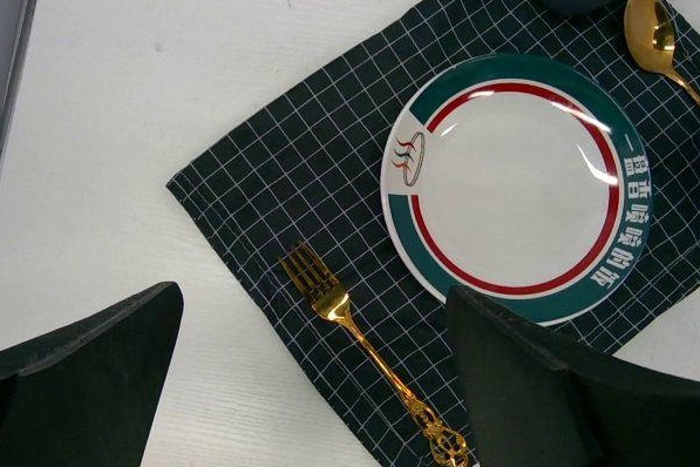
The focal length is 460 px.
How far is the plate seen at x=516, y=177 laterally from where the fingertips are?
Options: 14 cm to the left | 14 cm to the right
14 cm to the right
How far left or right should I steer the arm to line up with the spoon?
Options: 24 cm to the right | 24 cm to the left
24 cm to the right
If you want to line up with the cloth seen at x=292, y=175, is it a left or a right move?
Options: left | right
left
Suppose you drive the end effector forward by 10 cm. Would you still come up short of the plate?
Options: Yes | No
Yes
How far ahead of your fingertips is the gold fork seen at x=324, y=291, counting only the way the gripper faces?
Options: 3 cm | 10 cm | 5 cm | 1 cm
10 cm
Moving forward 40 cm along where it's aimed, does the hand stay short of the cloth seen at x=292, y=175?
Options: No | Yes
No
